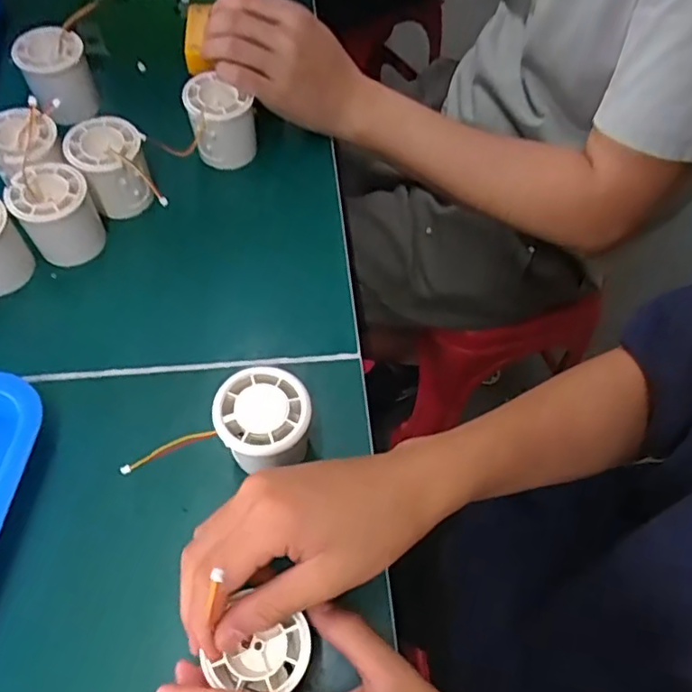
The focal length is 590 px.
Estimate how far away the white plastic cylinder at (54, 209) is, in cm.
44.0
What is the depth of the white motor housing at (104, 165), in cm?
46.5
